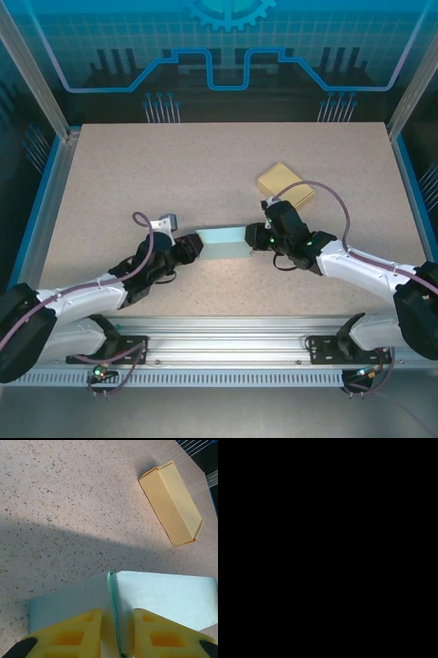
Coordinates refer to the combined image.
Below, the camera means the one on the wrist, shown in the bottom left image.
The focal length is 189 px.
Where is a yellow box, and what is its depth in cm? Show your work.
Pixel: (172, 503)
Edge pixels: (153, 467), (191, 541)
Size in the image = √((191 - 153)² + (541 - 467)²) = 83 px
True size ≈ 15.1 cm
Depth = focal length × true size / size in the image = 189 × 15.1 / 83 = 34.4 cm
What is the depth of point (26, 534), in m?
0.173
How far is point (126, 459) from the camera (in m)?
0.344
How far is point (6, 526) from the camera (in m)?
0.162
